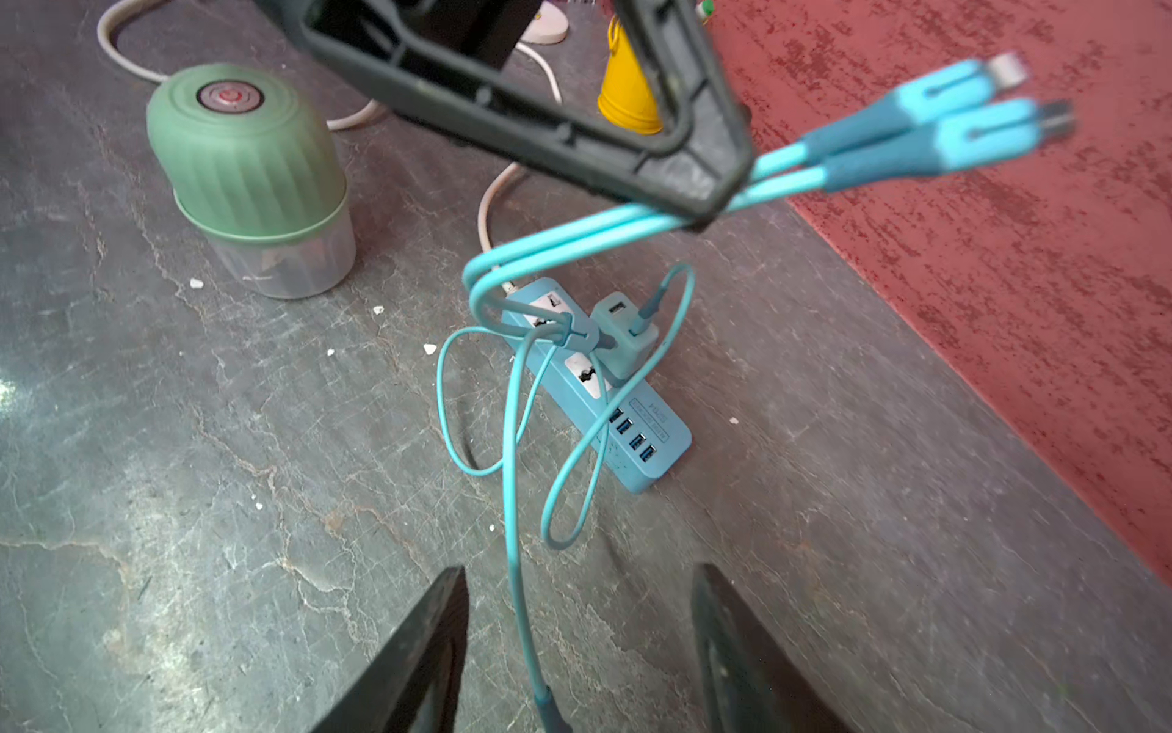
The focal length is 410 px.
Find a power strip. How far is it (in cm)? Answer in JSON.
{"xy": [649, 431], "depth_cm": 27.2}
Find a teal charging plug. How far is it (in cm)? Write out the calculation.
Pixel: (616, 311)
Opposite edges: (592, 310), (642, 363)
Size in the image = sqrt((642 - 592)^2 + (363 - 310)^2) = 73 px
Real size ≈ 4.4 cm
Distance = focal length * real size / size in the image = 410 * 4.4 / 73 = 24.7 cm
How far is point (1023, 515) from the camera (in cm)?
35.4
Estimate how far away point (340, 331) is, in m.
0.288
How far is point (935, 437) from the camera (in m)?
0.376
